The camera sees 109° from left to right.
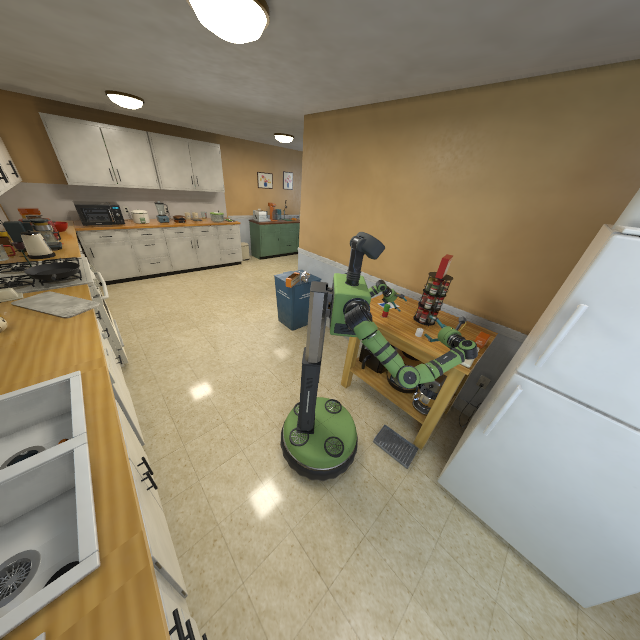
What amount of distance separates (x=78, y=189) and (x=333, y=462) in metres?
5.146

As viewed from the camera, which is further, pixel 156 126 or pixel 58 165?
pixel 156 126

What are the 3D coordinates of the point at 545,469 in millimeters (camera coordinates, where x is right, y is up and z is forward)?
(1075, -713, 1088)

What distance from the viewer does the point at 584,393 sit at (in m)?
0.910

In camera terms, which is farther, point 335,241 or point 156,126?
point 156,126

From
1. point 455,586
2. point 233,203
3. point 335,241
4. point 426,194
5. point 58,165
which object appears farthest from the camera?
point 233,203

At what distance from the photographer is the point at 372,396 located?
2249 millimetres

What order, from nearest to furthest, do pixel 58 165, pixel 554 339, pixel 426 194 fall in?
pixel 554 339 → pixel 426 194 → pixel 58 165

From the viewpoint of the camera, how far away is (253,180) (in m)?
5.135

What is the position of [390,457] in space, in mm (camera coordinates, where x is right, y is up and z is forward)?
(541, -1056, 1752)

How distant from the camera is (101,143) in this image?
3219 mm

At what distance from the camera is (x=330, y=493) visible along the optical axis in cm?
151.3

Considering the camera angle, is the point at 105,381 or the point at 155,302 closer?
the point at 105,381

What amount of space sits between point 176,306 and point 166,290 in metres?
0.656

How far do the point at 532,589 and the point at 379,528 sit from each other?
81.1 centimetres

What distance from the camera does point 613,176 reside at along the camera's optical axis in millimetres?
1199

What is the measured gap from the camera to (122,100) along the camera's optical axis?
7.905 ft

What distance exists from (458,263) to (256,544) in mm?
2326

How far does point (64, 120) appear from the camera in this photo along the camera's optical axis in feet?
9.657

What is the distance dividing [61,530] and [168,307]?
3086 mm

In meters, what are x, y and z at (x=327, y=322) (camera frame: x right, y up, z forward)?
(0.106, -0.035, 3.235)

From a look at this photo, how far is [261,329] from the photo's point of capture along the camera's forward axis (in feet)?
10.058

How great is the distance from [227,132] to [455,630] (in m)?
6.123
